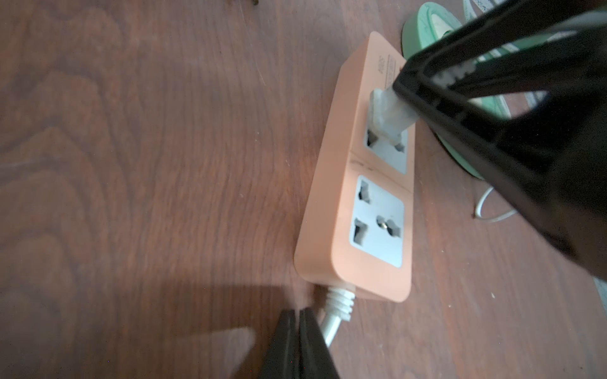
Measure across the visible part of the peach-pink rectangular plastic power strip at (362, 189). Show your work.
True size: about 5.5 cm
Opposite edges: (310, 188), (413, 190)
Size in pixels = sqrt((413 - 310)^2 + (190 - 188)^2) = 103 px
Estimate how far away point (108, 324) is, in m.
0.067
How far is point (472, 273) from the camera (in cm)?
18.7
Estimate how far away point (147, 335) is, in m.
0.071
